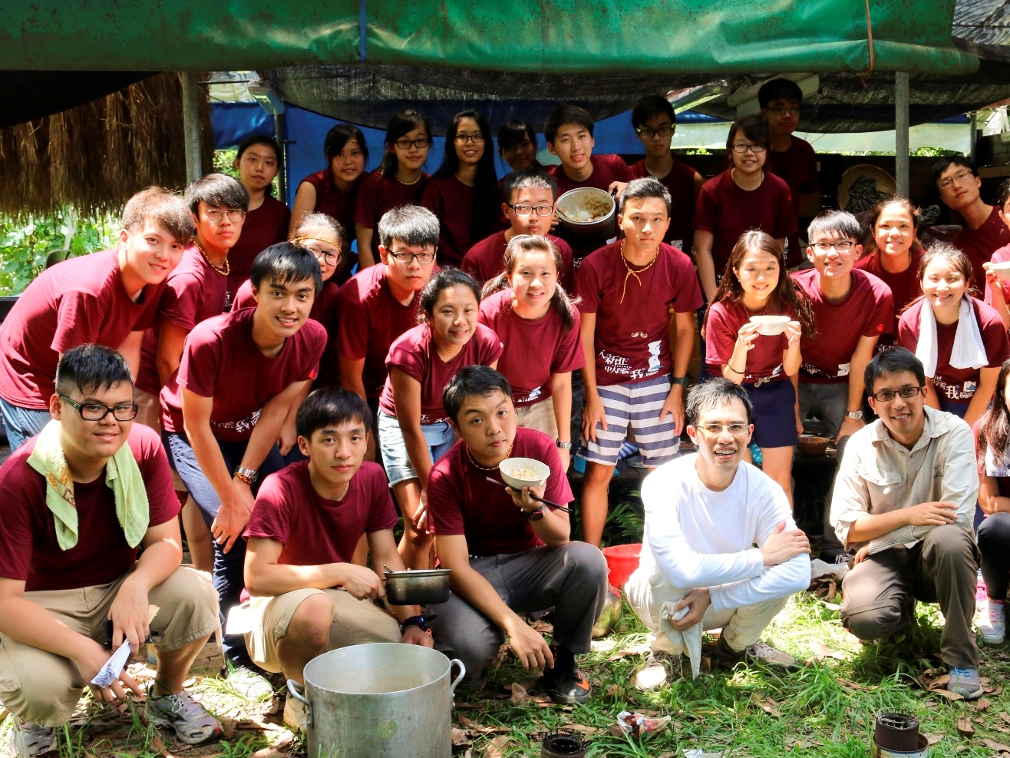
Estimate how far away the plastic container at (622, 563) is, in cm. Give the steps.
Edge pixels: (622, 544), (622, 589)
Physical size ≈ 19.1 cm
Size in the image = 589 - 544 = 45 px
Focal length ≈ 1070 px
Distance = focal length · physical size / size in the image = 1070 · 19.1 / 45 = 454.2 cm
